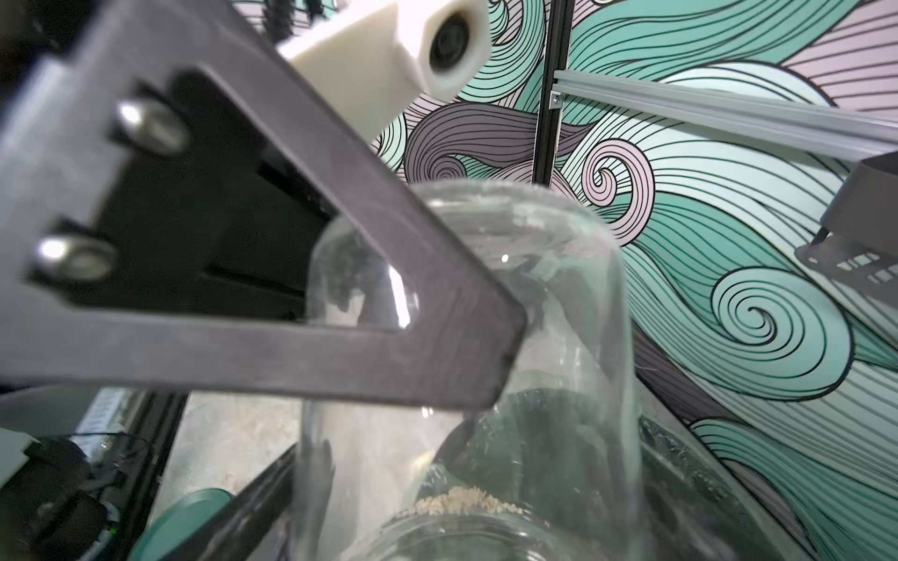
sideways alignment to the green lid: 10.1 inches to the left
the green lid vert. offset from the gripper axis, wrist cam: 9.4 inches down
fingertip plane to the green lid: 4.7 inches
